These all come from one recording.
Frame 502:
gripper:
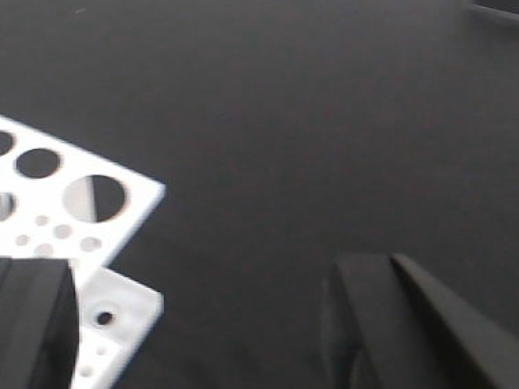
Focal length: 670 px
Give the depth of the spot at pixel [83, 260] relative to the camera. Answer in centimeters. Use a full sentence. The spot at pixel [83, 260] appears at a camera distance of 28.7 cm.
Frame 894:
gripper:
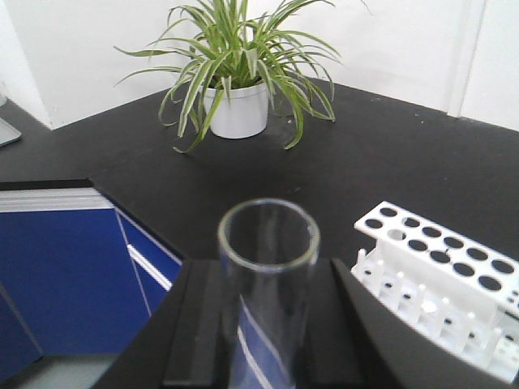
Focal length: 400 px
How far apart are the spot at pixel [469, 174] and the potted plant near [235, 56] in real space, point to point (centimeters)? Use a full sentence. The potted plant near [235, 56] lies at a distance from the spot at pixel [469, 174] of about 50.8 cm.
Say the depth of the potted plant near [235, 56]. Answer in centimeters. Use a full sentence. The potted plant near [235, 56] appears at a camera distance of 81.3 cm.
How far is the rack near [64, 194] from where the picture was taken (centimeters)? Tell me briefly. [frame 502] The scene depth at the rack near [64, 194] is 31.7 cm.
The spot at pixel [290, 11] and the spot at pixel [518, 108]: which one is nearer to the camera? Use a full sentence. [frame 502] The nearer to the camera, of the spot at pixel [290, 11] and the spot at pixel [518, 108], is the spot at pixel [518, 108].
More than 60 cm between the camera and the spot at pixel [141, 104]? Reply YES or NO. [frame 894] YES
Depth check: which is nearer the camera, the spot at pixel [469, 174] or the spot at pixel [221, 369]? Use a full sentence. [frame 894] Of the two, the spot at pixel [469, 174] and the spot at pixel [221, 369], the one nearest the camera is the spot at pixel [221, 369].
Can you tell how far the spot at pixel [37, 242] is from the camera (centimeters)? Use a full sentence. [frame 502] The distance between the lens and the spot at pixel [37, 242] is 29.2 cm.
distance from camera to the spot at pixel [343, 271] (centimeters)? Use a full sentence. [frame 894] The distance from the camera to the spot at pixel [343, 271] is 10.7 cm.
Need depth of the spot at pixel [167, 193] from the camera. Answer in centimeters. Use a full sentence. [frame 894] The z-distance from the camera to the spot at pixel [167, 193] is 76.7 cm.
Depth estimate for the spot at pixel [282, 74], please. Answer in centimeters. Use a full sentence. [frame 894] Along the camera's viewing axis, the spot at pixel [282, 74] is 83.8 cm out.
